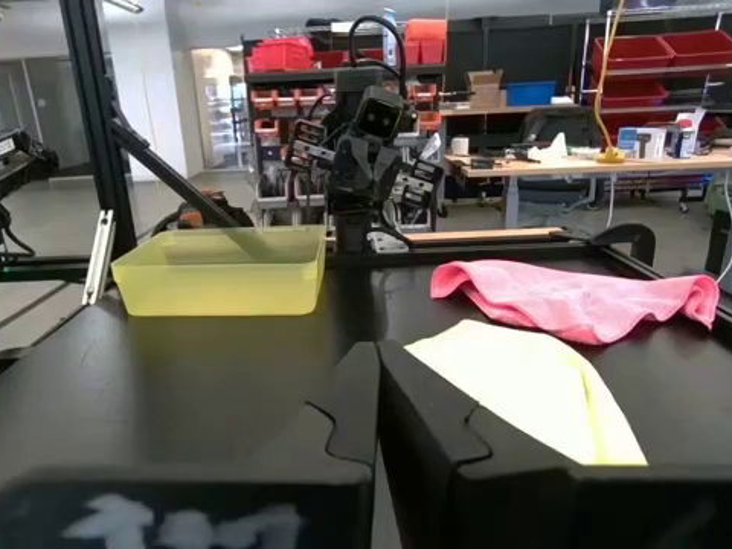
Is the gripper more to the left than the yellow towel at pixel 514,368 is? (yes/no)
Yes
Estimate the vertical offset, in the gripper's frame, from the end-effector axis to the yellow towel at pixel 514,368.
16.0 centimeters down
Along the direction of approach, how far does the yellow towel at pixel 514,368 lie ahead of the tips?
26.3 centimeters
